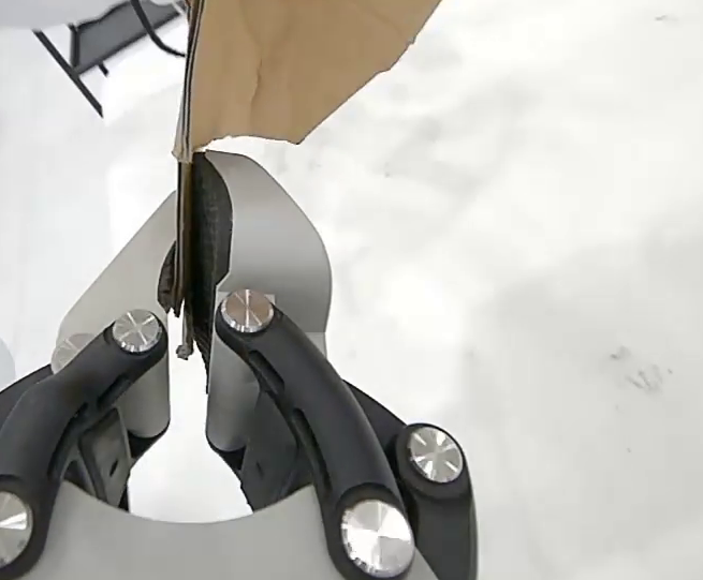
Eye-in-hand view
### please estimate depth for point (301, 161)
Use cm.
43.7 cm

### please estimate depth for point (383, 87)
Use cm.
45.3 cm

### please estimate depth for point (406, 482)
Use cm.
7.9 cm

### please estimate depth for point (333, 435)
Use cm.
7.4 cm

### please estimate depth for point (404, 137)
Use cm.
41.6 cm

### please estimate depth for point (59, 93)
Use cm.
215.3 cm

